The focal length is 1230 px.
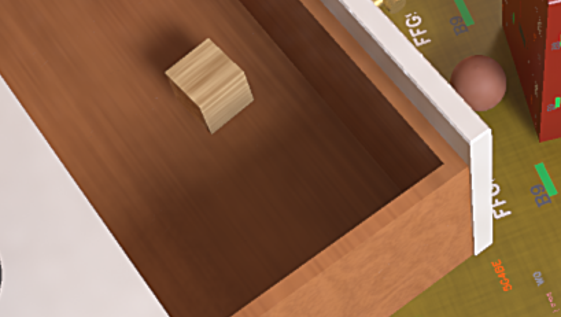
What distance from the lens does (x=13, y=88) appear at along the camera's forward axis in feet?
2.460

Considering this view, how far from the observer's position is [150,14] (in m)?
0.759

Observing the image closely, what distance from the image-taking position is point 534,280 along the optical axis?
2.646 feet

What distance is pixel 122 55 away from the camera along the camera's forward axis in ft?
2.456

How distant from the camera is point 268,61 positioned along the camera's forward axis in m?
0.731

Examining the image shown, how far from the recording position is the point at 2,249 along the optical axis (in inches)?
21.33
